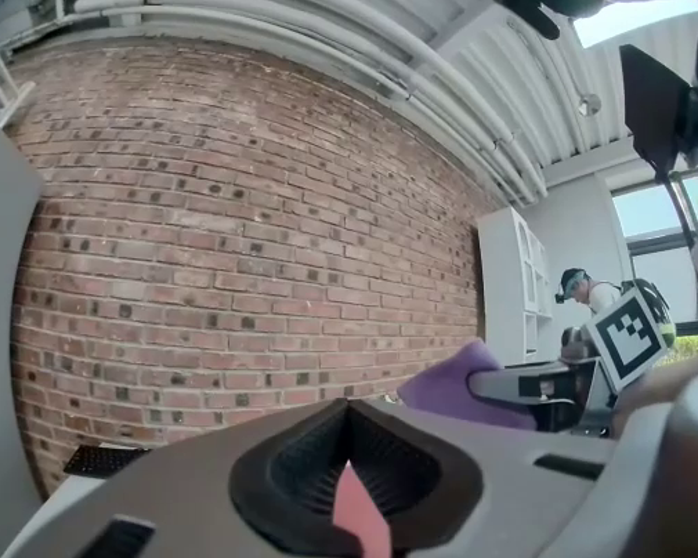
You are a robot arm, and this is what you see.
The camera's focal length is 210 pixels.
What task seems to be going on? A gripper seems to be handling a piece of purple material.
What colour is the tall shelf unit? White
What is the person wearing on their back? A backpack
depth of the spot seen at <448, 381>
Use centimeters. Just the number. 20.7
Is the spot at <333, 123> located more distant from the camera compared to the spot at <499, 184>? Nope
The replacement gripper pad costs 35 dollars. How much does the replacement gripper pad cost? The replacement gripper pad costs 35 dollars.
Which has the lower depth value, the spot at <389, 213> or the spot at <488, 363>? spot at <488, 363>
